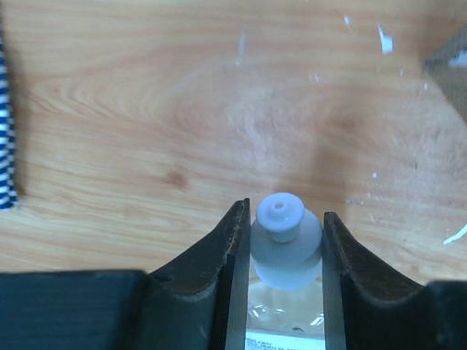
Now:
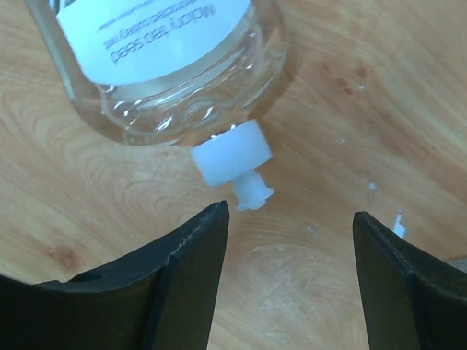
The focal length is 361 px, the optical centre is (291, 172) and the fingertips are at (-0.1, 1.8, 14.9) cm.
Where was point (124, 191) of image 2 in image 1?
[185, 117]
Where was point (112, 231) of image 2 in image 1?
[192, 148]
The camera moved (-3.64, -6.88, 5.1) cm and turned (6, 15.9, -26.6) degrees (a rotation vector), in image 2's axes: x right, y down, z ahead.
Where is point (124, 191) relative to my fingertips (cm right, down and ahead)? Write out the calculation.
In image 1: (185, 117)
Lens distortion: small
Corrected for the turn = (185, 117) rotated by (-6, -15.9, 26.6) degrees = (103, 80)
Shift in y = 80 - 191 = -111 px
Pixels from centre = 80 - 172 = -92 px
Depth = (focal length · move down - pixels from centre · move ahead) / shift = (361 · (-6.88) - (-92) · 5.1) / (-111) = (-2483.68 - (-469.2)) / (-111) = -2014.48 / (-111) = 18.1 cm
Right of the camera = (x - centre x) · depth / focal length = (124 - 291) · 18.1 / 361 = -8.4 cm
Down from the camera = (y - centre y) · depth / focal length = (191 - 172) · 18.1 / 361 = 1.0 cm
From the fingertips = (right, down, depth) - fingertips = (-8.4, 1.0, 18.1) - (-0.1, 1.8, 14.9) = (-8.3, -0.8, 3.2) cm
Between the fingers? no
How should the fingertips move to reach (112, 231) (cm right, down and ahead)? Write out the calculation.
In image 1: (192, 148)
Lens distortion: small
Corrected for the turn = (192, 148) rotated by (-6, -15.9, 26.6) degrees = (93, 113)
Shift in y = 113 - 231 = -118 px
Pixels from centre = 113 - 172 = -59 px
Depth = (focal length · move down - pixels from centre · move ahead) / shift = (361 · (-6.88) - (-59) · 5.1) / (-118) = (-2483.68 - (-300.9)) / (-118) = -2182.78 / (-118) = 18.5 cm
Right of the camera = (x - centre x) · depth / focal length = (112 - 291) · 18.5 / 361 = -9.2 cm
Down from the camera = (y - centre y) · depth / focal length = (231 - 172) · 18.5 / 361 = 3.0 cm
From the fingertips = (right, down, depth) - fingertips = (-9.2, 3.0, 18.5) - (-0.1, 1.8, 14.9) = (-9.1, 1.2, 3.6) cm
Between the fingers? no
